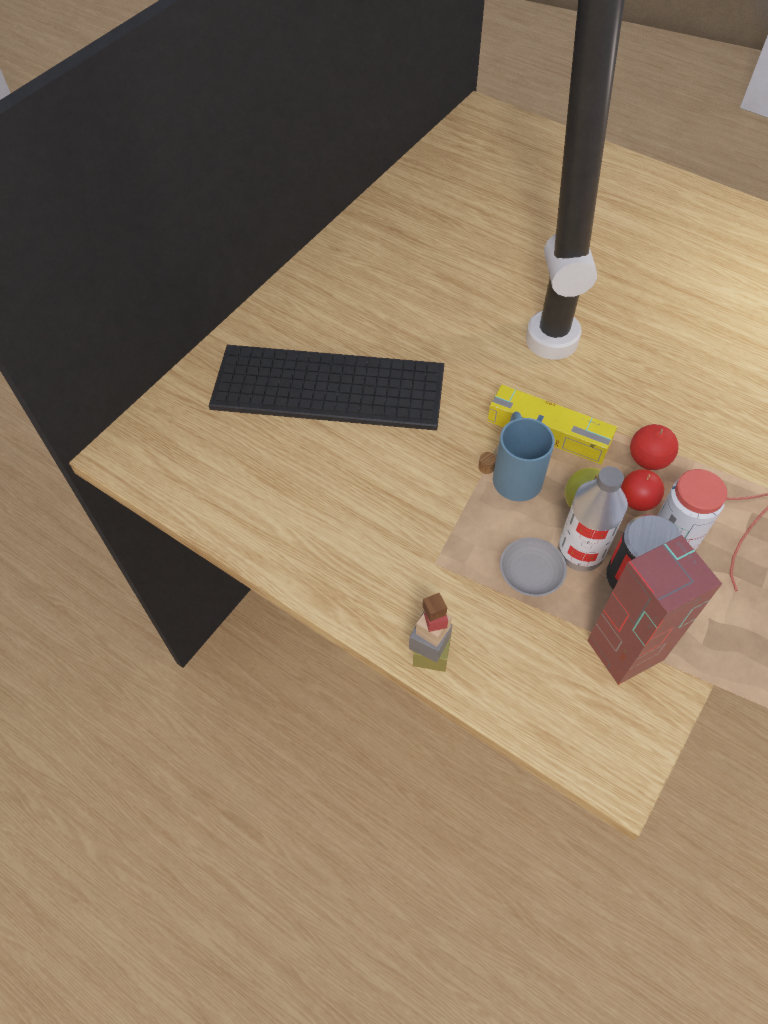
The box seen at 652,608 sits 0.9 metres from the camera.
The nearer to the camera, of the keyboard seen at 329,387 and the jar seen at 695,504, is the jar.
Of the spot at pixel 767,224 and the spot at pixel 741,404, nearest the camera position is the spot at pixel 741,404.
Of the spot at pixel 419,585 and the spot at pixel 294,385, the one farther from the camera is the spot at pixel 294,385.
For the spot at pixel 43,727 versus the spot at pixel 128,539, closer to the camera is the spot at pixel 128,539.
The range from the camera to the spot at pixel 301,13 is 1.2 metres.
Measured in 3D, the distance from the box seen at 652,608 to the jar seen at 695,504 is 0.2 metres.
